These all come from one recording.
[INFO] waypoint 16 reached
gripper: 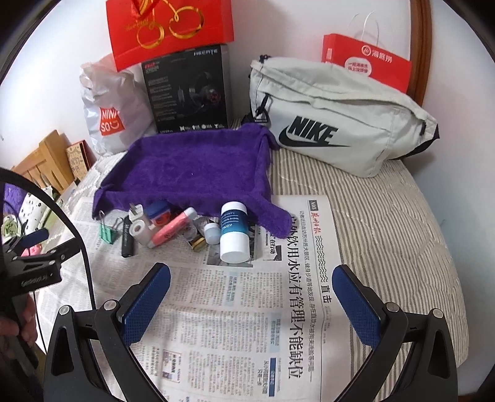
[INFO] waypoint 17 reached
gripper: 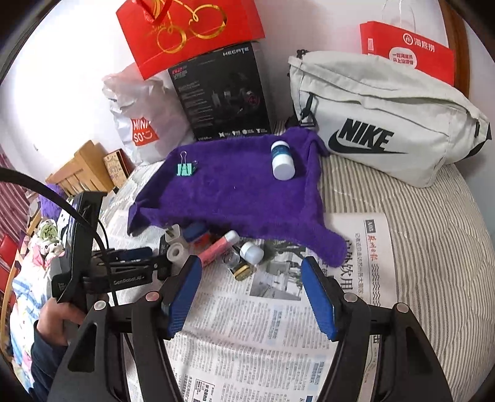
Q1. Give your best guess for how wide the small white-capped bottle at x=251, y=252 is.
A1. approx. 2.9 cm

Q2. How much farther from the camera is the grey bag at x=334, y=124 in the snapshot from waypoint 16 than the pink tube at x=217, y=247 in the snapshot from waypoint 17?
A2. 5.3 cm

